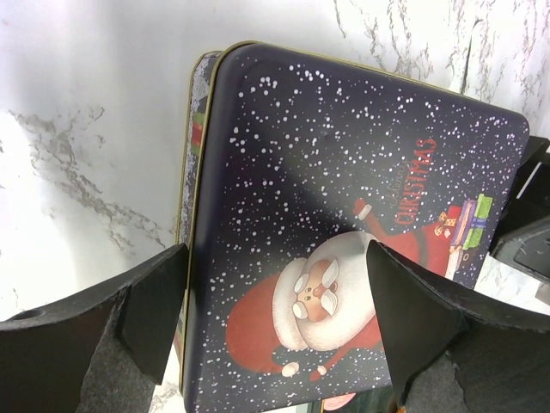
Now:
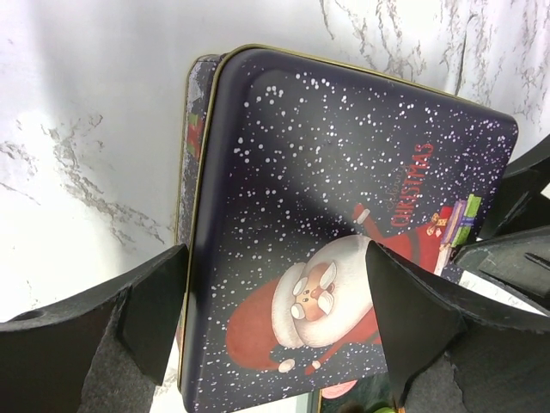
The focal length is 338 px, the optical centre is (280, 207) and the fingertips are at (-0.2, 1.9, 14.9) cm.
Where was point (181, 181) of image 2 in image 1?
[184, 184]
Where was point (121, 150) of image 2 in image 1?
[123, 146]
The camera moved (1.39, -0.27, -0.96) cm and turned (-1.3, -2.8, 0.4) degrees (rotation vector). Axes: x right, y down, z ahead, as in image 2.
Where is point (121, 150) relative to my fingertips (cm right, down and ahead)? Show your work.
Same point in image 1: (123, 146)
Lens distortion: small
With the camera's turn undone = (123, 146) rotated by (1.3, 2.8, -0.4) degrees = (142, 140)
Parallax in x = 142 - 121 = 21 px
Pixels from centre = 142 - 280 = -138 px
Depth = (focal length * move right - pixels from centre * move ahead) / parallax = (338 * 1.39 - (-138) * (-0.96)) / 21 = (469.82 - 132.48) / 21 = 337.34 / 21 = 16.1 cm
Right of the camera = (x - centre x) * depth / focal length = (121 - 280) * 16.1 / 338 = -7.6 cm
Down from the camera = (y - centre y) * depth / focal length = (150 - 207) * 16.1 / 338 = -2.7 cm
Offset = (right, down, depth) - fingertips = (-7.6, -2.7, 16.1) - (-0.2, 1.9, 14.9) = (-7.4, -4.6, 1.2) cm
Would the fingertips close on that exact spot? no
